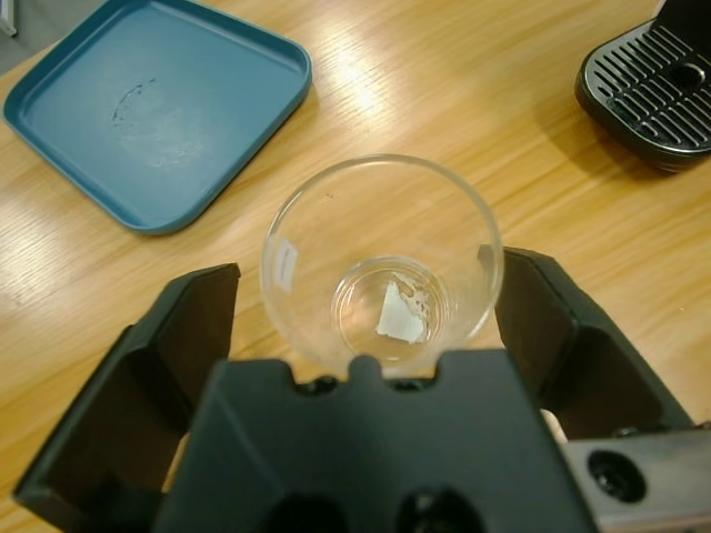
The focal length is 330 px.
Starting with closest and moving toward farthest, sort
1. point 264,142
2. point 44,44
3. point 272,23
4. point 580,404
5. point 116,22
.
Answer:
point 580,404
point 264,142
point 272,23
point 116,22
point 44,44

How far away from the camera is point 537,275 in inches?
3.55

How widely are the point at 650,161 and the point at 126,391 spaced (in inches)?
9.31

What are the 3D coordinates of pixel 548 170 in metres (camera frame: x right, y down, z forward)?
(0.107, -0.068, 0.190)

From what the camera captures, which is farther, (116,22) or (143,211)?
(116,22)

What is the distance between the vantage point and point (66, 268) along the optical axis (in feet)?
0.699

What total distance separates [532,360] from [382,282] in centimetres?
9.8

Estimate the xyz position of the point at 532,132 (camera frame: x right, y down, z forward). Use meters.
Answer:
(0.103, -0.094, 0.199)

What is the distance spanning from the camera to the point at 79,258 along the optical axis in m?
0.214

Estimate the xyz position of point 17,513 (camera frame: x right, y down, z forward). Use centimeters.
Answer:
(-18.8, 12.3, 16.7)

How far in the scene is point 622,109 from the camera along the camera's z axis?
6.61 inches

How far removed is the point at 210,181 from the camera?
0.216 metres

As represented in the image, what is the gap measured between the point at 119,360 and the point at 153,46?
1.044 ft

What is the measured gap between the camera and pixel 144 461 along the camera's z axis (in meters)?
0.074

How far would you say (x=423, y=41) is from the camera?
23.4cm

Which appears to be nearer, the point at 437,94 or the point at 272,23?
the point at 437,94

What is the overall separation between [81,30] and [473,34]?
13.04 inches

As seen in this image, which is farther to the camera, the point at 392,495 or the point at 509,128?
the point at 509,128

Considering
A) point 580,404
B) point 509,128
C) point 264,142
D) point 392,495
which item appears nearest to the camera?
point 392,495

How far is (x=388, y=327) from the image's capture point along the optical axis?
172 mm

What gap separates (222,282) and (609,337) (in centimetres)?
10.6

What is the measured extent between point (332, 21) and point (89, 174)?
0.214 m

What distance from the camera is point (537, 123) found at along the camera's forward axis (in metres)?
0.201
